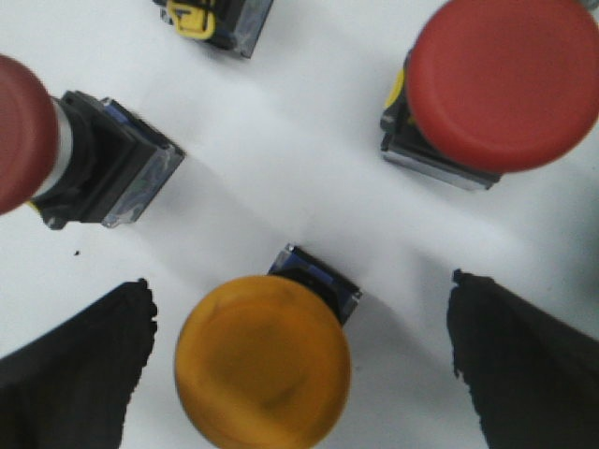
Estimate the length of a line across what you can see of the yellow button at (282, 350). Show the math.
Physical size ≈ 3.7 cm
Endpoints: (179, 337), (350, 359)
Size in the image = √((350 - 179)² + (359 - 337)²) = 172 px
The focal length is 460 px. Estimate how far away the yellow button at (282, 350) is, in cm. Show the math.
Depth = focal length × physical size / size in the image = 460 × 3.7 / 172 = 9.9 cm
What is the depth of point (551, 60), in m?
0.09
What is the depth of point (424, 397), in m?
0.16
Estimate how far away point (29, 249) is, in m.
0.18
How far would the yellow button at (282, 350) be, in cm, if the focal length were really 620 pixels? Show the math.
Depth = focal length × physical size / size in the image = 620 × 3.7 / 172 = 13.3 cm
